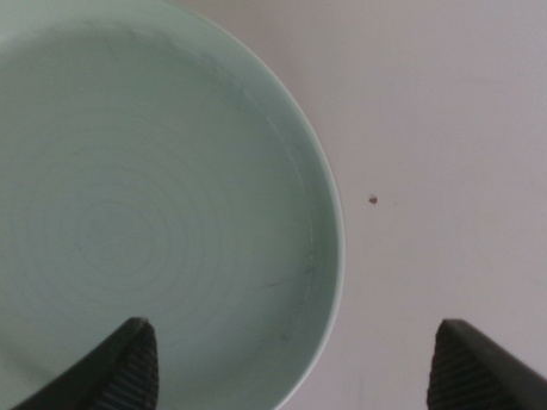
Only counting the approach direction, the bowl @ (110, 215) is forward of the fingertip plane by 108 mm.
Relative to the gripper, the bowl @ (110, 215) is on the left.
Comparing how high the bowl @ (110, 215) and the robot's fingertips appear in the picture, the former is higher.
